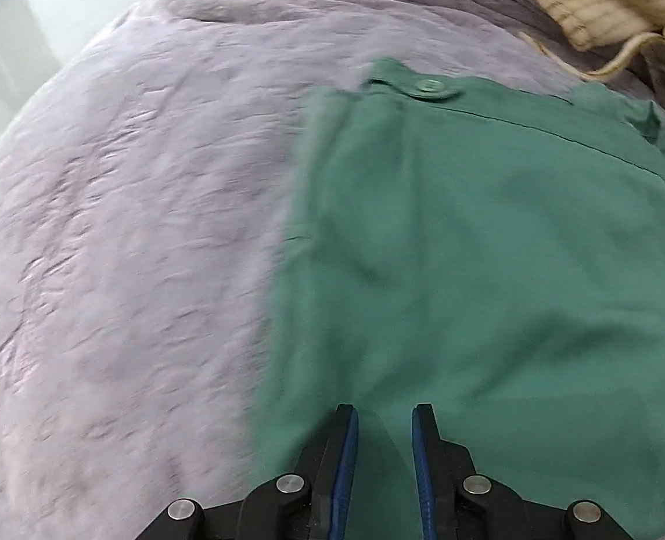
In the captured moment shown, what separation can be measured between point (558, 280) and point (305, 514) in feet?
0.474

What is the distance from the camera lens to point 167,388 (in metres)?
0.151

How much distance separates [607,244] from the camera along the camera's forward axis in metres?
0.149

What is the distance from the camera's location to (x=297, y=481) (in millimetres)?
72

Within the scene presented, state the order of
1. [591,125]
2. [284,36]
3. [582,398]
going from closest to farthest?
[582,398]
[591,125]
[284,36]

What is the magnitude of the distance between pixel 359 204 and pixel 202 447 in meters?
0.134

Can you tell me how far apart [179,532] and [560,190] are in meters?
0.211

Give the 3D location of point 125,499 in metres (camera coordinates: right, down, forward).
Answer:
(-0.106, 0.103, 0.126)

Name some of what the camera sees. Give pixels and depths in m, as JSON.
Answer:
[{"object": "lilac plush blanket", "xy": [110, 252], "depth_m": 0.188}, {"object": "green buttoned garment", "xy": [528, 299], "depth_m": 0.139}, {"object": "button", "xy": [429, 85], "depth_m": 0.208}]

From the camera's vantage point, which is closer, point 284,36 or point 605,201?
point 605,201

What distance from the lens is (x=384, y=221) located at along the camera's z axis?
16.4 cm

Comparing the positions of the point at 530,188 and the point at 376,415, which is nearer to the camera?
the point at 376,415

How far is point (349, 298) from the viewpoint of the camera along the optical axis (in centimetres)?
15.2

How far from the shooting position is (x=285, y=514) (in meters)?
0.063

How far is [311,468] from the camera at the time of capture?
80mm

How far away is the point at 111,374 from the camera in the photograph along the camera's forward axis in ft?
0.506

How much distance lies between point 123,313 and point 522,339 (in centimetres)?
19.6

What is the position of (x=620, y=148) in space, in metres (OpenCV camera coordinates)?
(0.197, -0.097, 0.183)
